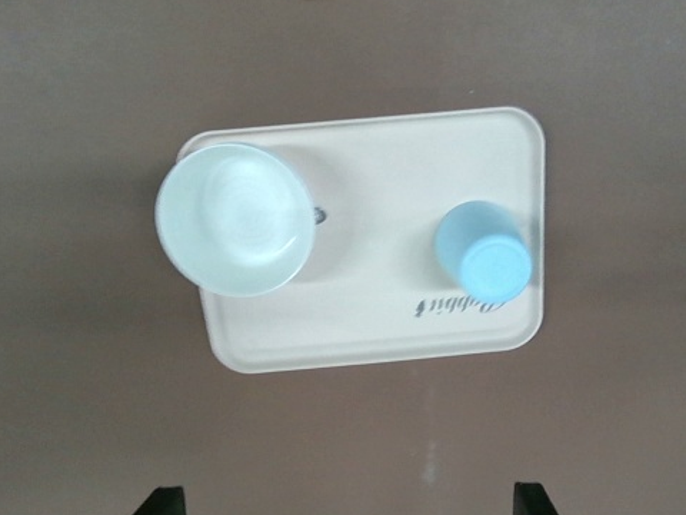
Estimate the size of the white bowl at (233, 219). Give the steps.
Actual size ~ 12.1 cm
Opposite edges: (156, 220), (315, 220)
Apparent size = 315 - 156 = 159 px
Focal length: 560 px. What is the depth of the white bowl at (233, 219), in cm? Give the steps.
Depth = focal length * actual size / apparent size = 560 * 12.1 / 159 = 42.6 cm
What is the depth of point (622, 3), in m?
0.436
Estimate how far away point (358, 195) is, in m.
0.477
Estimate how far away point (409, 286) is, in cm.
50.6
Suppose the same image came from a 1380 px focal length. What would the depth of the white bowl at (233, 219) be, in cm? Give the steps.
Depth = focal length * actual size / apparent size = 1380 * 12.1 / 159 = 105.0 cm
